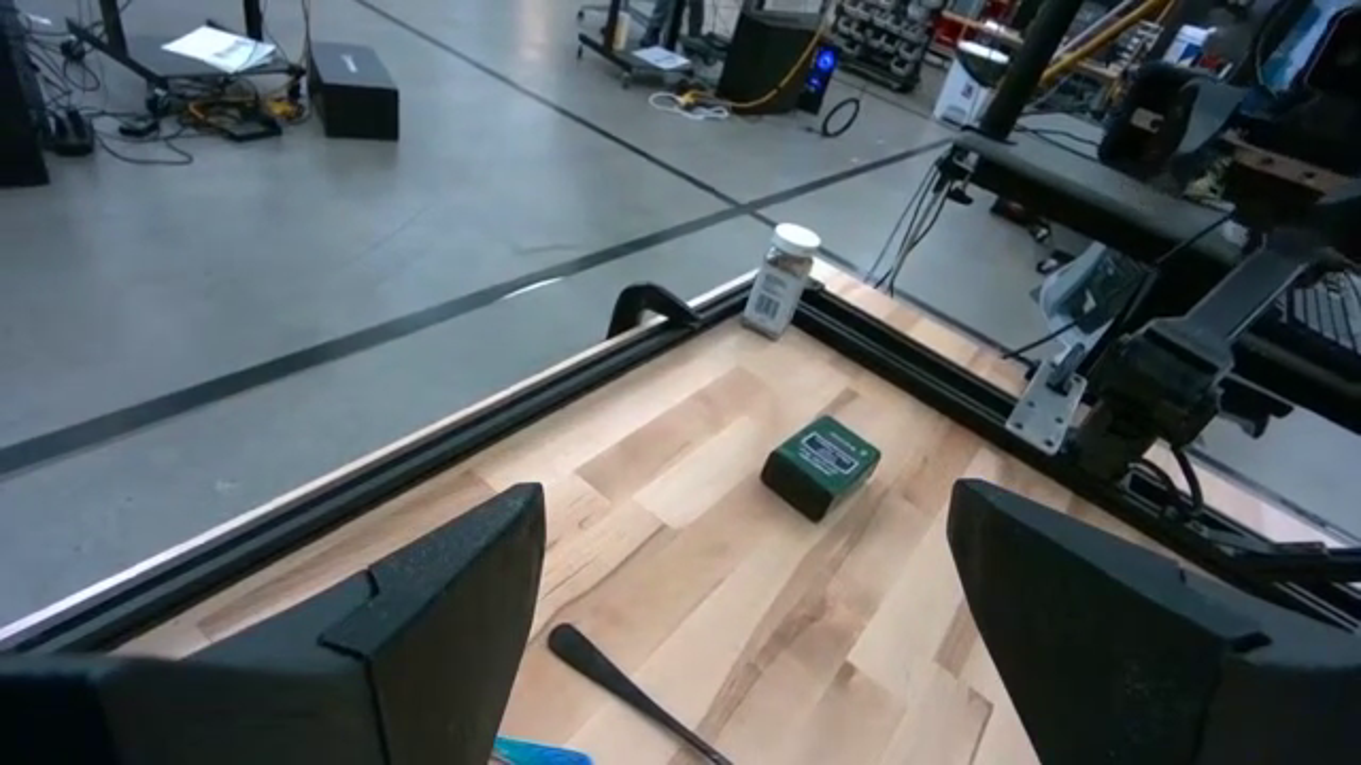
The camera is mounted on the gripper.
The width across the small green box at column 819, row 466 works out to 0.059 m.
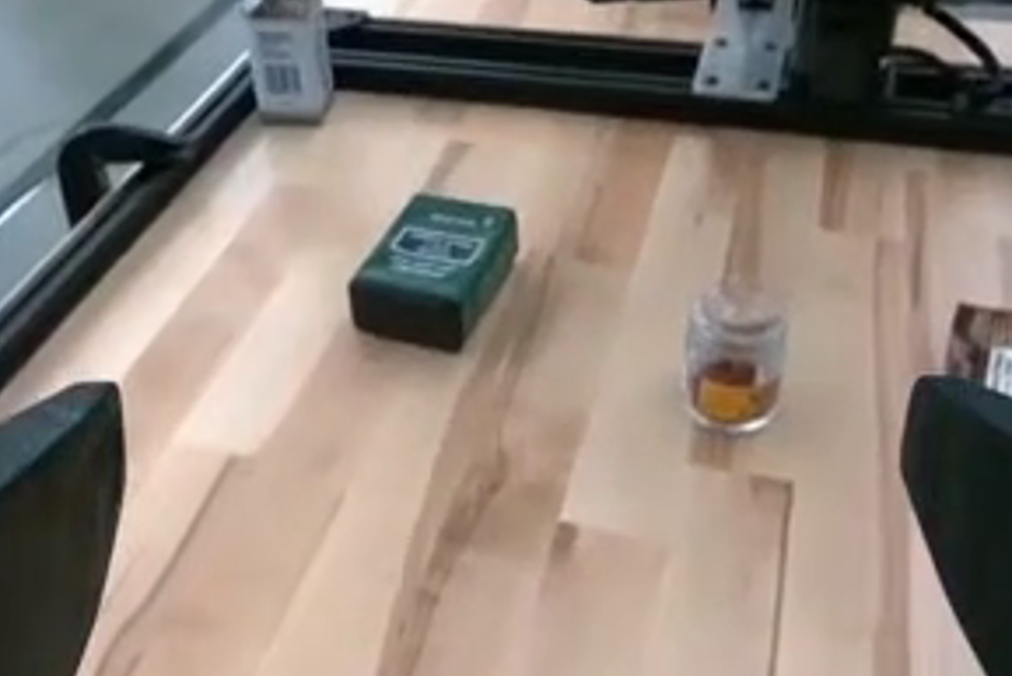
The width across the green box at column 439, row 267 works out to 0.064 m.
